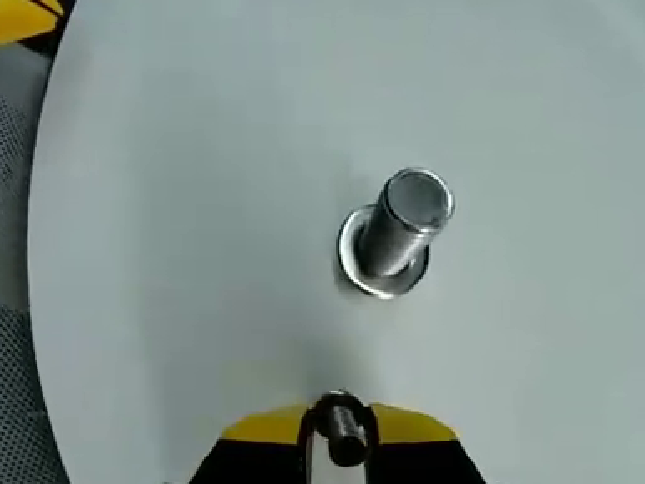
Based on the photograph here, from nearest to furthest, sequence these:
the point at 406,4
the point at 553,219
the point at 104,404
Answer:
the point at 104,404 < the point at 553,219 < the point at 406,4

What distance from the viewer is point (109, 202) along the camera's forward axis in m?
0.15

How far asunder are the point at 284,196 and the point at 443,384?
0.355 ft

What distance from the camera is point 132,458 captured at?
0.12 metres

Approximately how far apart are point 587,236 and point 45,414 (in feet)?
1.04

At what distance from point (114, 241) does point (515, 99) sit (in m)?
0.24

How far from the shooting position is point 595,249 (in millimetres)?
156

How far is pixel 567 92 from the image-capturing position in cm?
18.9

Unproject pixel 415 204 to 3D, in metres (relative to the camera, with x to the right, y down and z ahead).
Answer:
(0.023, -0.009, 0.085)

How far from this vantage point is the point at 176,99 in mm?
173

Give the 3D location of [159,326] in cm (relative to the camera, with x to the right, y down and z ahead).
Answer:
(-7.0, 3.6, 13.8)

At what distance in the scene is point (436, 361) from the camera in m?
0.14

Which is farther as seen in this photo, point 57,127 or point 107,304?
point 57,127

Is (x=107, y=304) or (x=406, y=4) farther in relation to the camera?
(x=406, y=4)

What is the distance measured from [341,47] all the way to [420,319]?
0.16m

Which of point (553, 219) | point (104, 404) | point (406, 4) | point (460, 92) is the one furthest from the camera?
point (406, 4)

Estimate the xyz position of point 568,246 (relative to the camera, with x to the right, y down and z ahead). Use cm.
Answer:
(13.2, 0.1, 15.5)

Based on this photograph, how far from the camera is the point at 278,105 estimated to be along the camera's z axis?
172 millimetres

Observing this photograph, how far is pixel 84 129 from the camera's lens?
0.17 meters

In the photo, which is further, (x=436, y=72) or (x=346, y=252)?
(x=436, y=72)

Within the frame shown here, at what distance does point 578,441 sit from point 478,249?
121 millimetres

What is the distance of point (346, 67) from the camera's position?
181 mm
